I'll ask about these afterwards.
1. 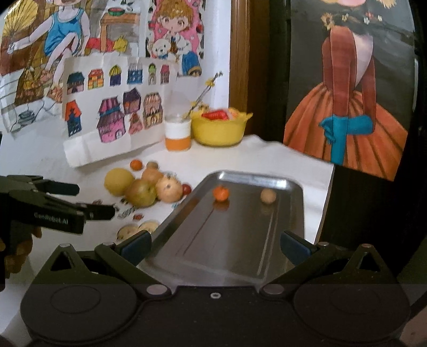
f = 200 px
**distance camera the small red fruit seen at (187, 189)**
The depth is 378 millimetres.

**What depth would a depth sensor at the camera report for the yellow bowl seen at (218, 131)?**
The camera is 583 millimetres from the yellow bowl seen at (218, 131).

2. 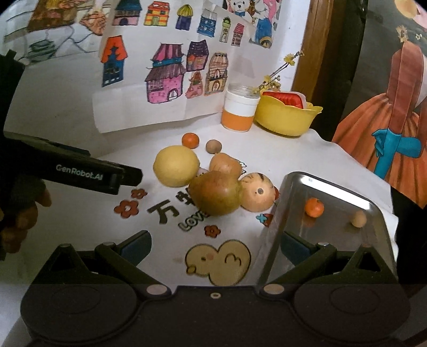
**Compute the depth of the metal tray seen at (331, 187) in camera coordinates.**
It's roughly 322 millimetres from the lens.

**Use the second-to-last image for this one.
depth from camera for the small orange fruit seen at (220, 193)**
Somewhere near 359 millimetres.

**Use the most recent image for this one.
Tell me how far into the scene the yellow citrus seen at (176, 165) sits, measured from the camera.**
About 247 millimetres from the camera.

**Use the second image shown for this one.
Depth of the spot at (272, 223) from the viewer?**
It's about 233 millimetres away.

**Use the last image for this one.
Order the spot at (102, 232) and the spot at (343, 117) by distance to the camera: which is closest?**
The nearer one is the spot at (102, 232).

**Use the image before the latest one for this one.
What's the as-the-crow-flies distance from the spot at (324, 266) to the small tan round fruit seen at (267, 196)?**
Roughly 286 millimetres.

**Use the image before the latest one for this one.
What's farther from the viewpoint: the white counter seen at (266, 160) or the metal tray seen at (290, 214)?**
The white counter lies farther out.

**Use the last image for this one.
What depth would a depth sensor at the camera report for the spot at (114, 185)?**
About 130 millimetres.

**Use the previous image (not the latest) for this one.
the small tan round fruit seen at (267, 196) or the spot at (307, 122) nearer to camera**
That's the small tan round fruit seen at (267, 196).

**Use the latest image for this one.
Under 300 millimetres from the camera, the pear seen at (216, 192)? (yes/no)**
yes

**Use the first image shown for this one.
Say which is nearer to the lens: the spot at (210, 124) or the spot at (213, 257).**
Pretty sure it's the spot at (213, 257).

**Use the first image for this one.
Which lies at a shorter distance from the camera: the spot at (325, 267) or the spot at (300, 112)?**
The spot at (325, 267), I think.

